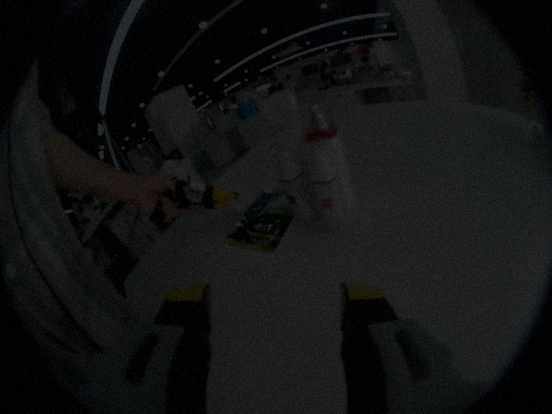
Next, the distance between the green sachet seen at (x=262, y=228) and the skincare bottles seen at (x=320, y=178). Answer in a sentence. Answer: A string stretched from the green sachet seen at (x=262, y=228) to the skincare bottles seen at (x=320, y=178) would measure 15.4cm.
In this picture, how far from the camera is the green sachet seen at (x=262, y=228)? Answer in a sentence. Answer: Seen from the camera, the green sachet seen at (x=262, y=228) lies at a depth of 30.7cm.
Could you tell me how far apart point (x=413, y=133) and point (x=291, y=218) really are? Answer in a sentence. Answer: Point (x=291, y=218) lies at a distance from point (x=413, y=133) of about 46.1cm.
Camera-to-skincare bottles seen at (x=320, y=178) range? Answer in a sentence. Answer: From the look of it, the skincare bottles seen at (x=320, y=178) are 19.0cm from the camera.
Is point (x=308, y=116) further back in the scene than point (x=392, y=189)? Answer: no
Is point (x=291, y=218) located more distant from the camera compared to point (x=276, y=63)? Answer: no
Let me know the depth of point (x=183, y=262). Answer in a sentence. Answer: The camera depth at point (x=183, y=262) is 32.1cm.
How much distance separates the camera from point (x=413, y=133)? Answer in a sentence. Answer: Relative to the camera, point (x=413, y=133) sits at a depth of 39.0cm.
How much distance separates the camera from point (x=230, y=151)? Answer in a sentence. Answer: In this image, the depth of point (x=230, y=151) is roughly 353.8cm.
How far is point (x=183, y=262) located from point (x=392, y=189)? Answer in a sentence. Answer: A straight line from point (x=183, y=262) to point (x=392, y=189) would be 41.5cm long.
